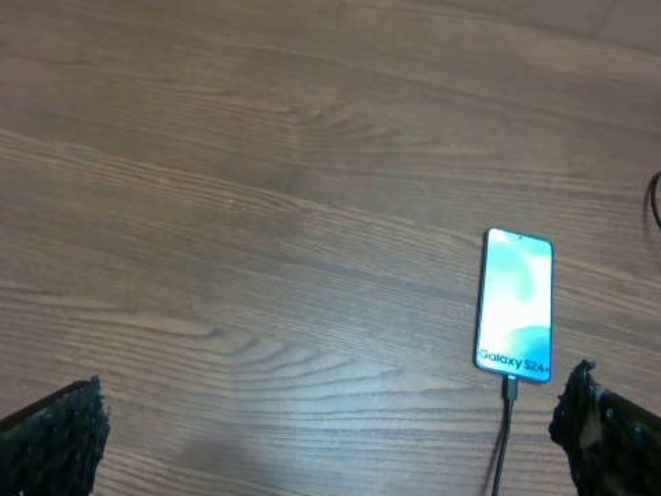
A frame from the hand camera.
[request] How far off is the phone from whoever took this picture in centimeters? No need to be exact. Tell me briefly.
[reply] 46 cm or so.
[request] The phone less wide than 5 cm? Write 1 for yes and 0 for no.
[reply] 0
